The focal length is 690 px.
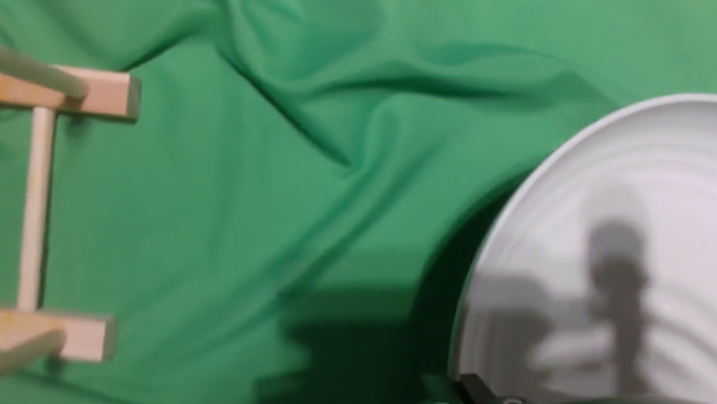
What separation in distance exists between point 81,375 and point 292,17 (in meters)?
0.198

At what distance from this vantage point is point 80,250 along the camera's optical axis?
0.328 m

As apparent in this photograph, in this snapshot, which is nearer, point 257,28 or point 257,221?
point 257,28

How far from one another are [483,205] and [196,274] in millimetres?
142

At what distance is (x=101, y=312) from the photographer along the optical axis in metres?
0.330

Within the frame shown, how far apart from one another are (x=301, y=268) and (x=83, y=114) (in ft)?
0.413

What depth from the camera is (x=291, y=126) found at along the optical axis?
0.328 meters

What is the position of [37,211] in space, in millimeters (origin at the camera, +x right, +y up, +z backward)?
(-148, -5, -316)

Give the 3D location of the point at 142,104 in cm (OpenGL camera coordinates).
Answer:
(-10.2, 4.6, -32.7)

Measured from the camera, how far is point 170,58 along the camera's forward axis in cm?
32.5

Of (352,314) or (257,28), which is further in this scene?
(352,314)

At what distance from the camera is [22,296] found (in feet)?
1.040

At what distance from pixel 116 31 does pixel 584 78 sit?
218 mm

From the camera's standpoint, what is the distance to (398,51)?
0.297 metres

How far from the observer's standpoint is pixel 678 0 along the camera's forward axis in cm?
33.6

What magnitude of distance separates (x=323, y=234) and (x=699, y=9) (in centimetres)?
20.6

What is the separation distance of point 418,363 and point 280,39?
16.7 centimetres

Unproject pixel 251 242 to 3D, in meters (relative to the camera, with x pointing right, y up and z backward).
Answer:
(-0.052, -0.020, -0.331)

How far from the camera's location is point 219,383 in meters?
0.333

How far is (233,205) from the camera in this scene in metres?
0.330

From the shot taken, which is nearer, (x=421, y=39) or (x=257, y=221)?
(x=421, y=39)
